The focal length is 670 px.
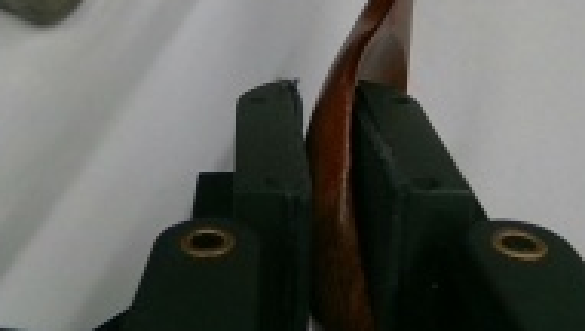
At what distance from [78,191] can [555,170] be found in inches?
4.80

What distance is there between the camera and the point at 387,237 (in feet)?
0.26

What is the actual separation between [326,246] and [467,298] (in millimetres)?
21

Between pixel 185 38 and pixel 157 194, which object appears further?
pixel 185 38

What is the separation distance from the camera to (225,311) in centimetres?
6.3

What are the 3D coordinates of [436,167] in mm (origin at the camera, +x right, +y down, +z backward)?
(17, 0, -81)

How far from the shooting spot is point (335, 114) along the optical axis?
95 millimetres

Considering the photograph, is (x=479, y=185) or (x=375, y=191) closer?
(x=375, y=191)

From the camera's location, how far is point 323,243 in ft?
0.29

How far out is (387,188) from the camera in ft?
0.27

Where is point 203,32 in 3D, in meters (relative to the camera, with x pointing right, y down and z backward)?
(-0.026, -0.039, -0.190)

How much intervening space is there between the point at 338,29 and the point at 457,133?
4.5 centimetres

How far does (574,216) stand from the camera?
169 mm

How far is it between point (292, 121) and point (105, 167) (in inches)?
3.54

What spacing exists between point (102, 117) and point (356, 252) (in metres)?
0.11

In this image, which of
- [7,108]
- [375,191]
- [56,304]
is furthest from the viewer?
[7,108]

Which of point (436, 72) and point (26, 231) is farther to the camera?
point (436, 72)

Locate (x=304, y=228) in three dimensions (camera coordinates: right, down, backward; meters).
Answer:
(0.001, 0.007, -0.079)

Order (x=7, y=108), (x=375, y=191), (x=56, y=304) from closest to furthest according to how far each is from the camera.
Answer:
(x=375, y=191) < (x=56, y=304) < (x=7, y=108)

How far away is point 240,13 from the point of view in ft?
0.63

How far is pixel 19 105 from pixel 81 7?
36 mm

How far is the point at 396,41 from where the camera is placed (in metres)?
0.11

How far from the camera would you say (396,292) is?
80mm
